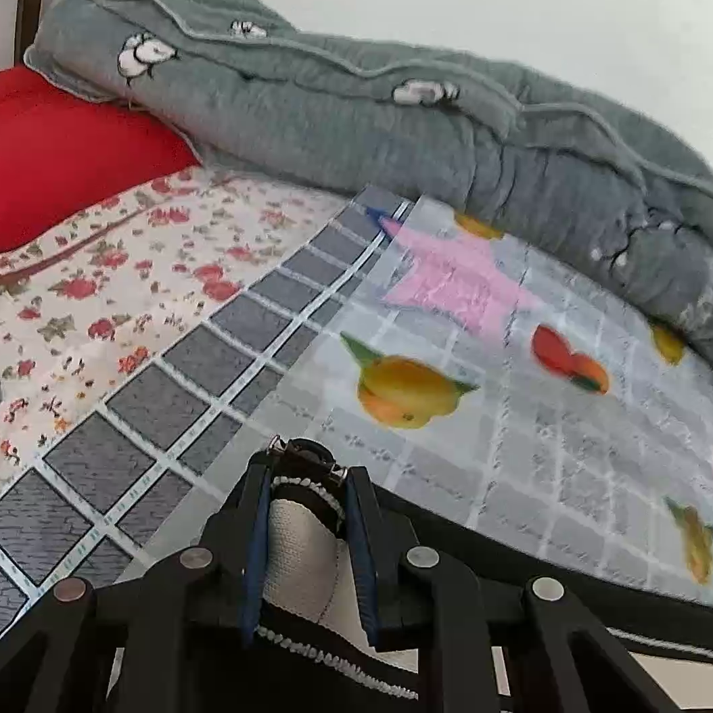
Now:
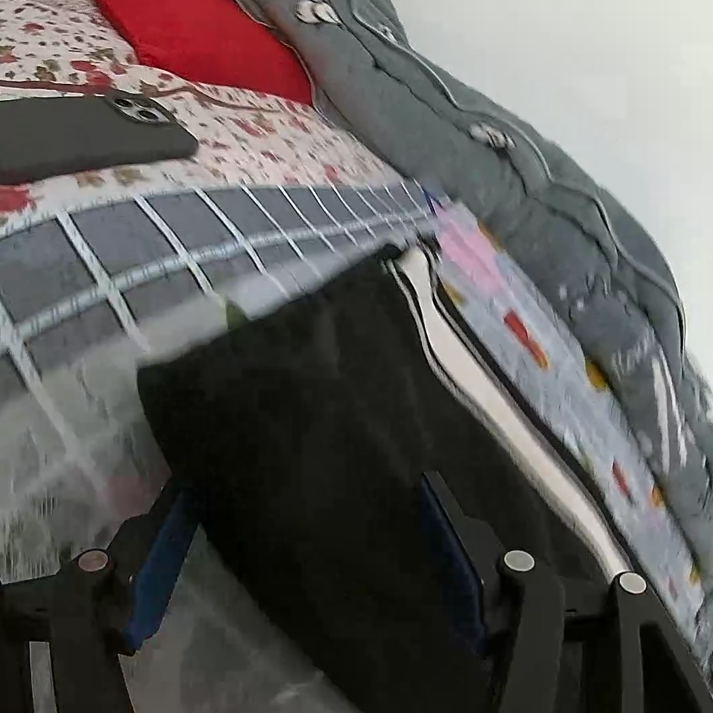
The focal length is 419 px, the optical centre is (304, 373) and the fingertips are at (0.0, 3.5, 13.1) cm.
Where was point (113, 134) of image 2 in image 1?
out of view
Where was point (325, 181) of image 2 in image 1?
[198, 311]
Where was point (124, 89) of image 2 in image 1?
out of view
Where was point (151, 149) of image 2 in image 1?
out of view
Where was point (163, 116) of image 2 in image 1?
out of view
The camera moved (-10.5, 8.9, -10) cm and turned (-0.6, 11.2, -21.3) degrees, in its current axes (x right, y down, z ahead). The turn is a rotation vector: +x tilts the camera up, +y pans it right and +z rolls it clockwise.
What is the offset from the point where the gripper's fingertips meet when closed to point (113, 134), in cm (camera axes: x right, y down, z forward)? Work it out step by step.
In image 1: out of view, so can't triangulate
Depth ≈ 17.0 cm
Right of the camera ≈ -9.7 cm
Down from the camera ≈ -12.1 cm
Offset = (right, down, depth) − fingertips = (-9.7, -12.1, 17.0) − (0.0, 3.5, 13.1) = (-9.7, -15.6, 3.9) cm
Between the fingers? no
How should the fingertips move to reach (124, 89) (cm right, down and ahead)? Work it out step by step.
In image 1: out of view, so can't triangulate
Depth ≈ 20.8 cm
Right of the camera ≈ -11.8 cm
Down from the camera ≈ -18.5 cm
Offset = (right, down, depth) − fingertips = (-11.8, -18.5, 20.8) − (0.0, 3.5, 13.1) = (-11.8, -22.0, 7.7) cm
Between the fingers? no
